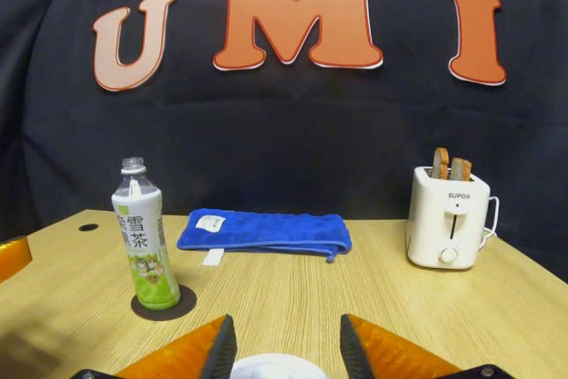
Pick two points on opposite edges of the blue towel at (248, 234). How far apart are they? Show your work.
Actual size ≈ 36.6 cm
Endpoints: (183, 231), (351, 239)
Size in the image = √((351 − 183)² + (239 − 231)²) = 168 px
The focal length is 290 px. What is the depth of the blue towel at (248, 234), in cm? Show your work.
Distance from the camera = focal length × actual size / size in the image = 290 × 36.6 / 168 = 63.2 cm
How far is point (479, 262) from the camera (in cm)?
43.7
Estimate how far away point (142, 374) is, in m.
0.080
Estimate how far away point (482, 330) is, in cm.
25.4
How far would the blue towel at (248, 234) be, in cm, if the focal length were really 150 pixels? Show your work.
Distance from the camera = focal length × actual size / size in the image = 150 × 36.6 / 168 = 32.7 cm
